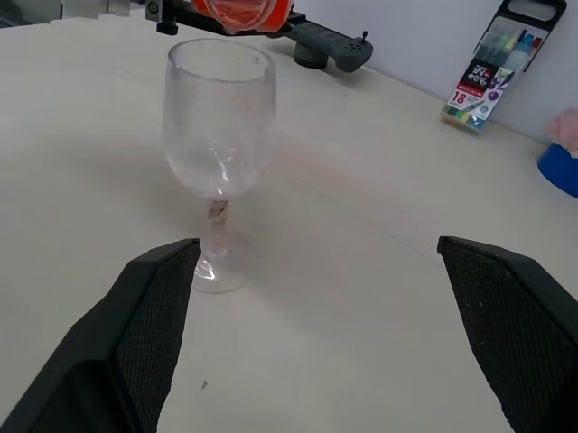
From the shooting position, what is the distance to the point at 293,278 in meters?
0.302

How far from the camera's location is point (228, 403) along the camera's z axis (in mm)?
221

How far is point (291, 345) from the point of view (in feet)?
0.846

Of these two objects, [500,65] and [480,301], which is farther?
[500,65]

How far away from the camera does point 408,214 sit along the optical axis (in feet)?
1.277

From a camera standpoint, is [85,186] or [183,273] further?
[85,186]

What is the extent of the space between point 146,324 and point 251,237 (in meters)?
0.261

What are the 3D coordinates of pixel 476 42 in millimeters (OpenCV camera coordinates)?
(313, -283, 572)

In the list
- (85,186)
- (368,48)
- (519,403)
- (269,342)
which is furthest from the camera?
(368,48)

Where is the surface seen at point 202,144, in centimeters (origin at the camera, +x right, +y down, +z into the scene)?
(-4.8, -4.2, 20.7)

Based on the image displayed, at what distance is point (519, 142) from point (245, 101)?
21.92 inches

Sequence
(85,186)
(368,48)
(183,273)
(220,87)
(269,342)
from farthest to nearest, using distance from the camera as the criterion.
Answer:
(368,48)
(85,186)
(269,342)
(220,87)
(183,273)

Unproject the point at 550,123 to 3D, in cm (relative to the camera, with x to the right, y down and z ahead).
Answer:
(39.0, -13.6, 51.4)

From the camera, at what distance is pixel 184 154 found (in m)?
0.213

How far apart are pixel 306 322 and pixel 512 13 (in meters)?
0.554

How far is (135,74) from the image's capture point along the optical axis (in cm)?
52.7

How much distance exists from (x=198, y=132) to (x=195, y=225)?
5.52 inches

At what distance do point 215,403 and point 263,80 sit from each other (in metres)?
0.196

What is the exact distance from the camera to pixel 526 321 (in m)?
0.068

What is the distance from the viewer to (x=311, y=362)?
251mm

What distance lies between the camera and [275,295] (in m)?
0.287

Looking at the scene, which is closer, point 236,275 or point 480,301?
point 480,301

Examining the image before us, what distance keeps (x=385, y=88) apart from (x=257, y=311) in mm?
517
